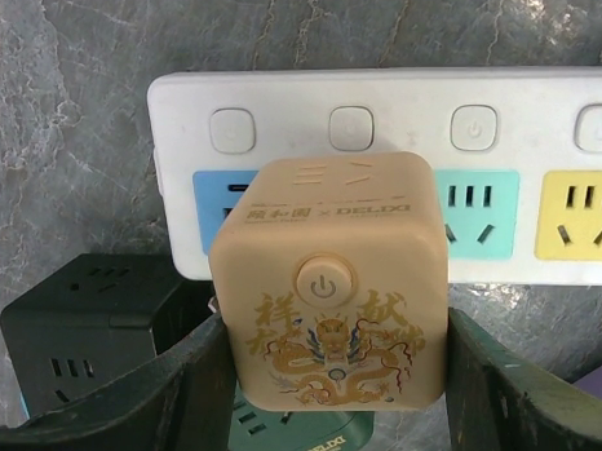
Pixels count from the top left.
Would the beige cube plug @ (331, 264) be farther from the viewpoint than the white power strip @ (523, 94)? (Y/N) N
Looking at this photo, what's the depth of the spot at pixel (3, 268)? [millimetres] That's 256 mm.
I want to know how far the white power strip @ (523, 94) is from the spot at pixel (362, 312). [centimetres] About 9.7 cm, straight-line.
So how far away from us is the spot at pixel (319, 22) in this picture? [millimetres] Estimated at 194 mm.
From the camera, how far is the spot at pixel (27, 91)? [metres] Somewhere near 0.223 m.
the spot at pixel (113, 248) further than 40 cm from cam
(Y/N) N
